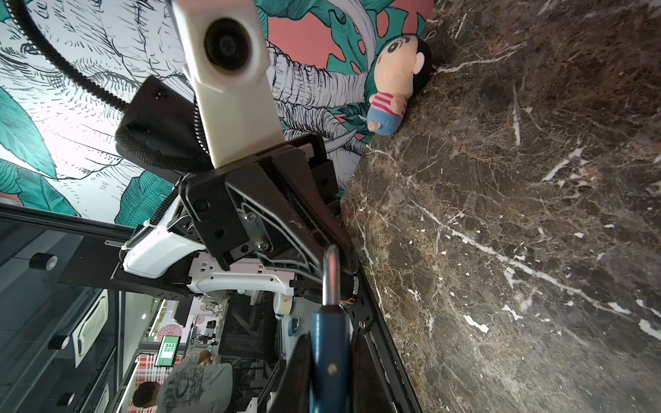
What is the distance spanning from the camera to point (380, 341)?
0.416 m

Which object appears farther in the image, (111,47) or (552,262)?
(111,47)

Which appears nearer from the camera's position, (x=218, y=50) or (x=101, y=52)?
(x=218, y=50)

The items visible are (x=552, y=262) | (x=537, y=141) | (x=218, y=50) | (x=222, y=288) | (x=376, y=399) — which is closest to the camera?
(x=376, y=399)

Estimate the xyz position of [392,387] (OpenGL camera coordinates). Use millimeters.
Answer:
(103, -257, -368)

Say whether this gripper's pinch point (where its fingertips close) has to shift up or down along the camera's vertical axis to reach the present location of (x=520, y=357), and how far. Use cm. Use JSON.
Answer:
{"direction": "down", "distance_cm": 8.5}

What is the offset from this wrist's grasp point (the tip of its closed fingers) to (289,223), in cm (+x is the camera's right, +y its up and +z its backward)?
(-1.6, 4.6, -1.3)

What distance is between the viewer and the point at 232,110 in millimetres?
130

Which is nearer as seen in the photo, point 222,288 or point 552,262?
point 552,262

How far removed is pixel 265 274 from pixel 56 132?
579mm

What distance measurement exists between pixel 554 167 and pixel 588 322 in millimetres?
141

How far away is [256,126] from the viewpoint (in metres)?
0.141

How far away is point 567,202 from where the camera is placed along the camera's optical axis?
22.8 cm

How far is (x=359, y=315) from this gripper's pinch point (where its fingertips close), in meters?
0.417

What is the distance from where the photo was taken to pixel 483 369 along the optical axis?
26.0 centimetres

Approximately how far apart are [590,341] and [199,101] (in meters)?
0.337

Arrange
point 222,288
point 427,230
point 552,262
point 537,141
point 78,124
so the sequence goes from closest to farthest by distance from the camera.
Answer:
point 552,262 < point 537,141 < point 427,230 < point 222,288 < point 78,124

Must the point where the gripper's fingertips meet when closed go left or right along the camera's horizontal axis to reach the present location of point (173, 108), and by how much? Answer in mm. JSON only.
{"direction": "left", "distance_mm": 119}

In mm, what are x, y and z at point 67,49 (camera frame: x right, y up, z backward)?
(-511, 304, -456)

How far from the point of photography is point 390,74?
1.474ft

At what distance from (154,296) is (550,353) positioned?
538 millimetres

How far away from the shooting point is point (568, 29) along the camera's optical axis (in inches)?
10.36

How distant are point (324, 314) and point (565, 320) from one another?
0.860ft

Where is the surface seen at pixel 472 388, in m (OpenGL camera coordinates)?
(0.168, -0.188, -0.266)

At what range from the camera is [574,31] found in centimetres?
25.7

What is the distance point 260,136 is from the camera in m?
0.145

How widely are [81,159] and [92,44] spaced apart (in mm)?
256
